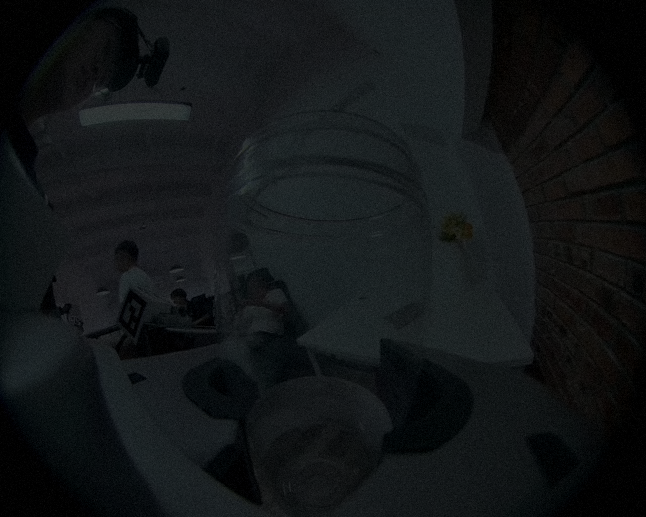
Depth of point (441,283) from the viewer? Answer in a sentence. The camera depth at point (441,283) is 26.3 in.
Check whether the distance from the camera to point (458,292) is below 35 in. Yep
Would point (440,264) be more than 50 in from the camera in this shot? Nope
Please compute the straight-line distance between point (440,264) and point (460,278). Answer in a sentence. The distance separating point (440,264) and point (460,278) is roughly 5.1 in.
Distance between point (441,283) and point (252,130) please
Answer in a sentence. The distance from point (441,283) to point (252,130) is 100.7 in.
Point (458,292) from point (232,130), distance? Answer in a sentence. The vector from point (458,292) to point (232,130) has a length of 128.7 in.
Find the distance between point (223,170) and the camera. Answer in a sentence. The distance between the lens and point (223,170) is 91.3 in.
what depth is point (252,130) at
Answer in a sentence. The depth of point (252,130) is 61.7 in.
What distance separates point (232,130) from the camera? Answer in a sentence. The estimated depth of point (232,130) from the camera is 70.5 in.
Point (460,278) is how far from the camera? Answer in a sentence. The camera sees point (460,278) at a depth of 21.6 in.
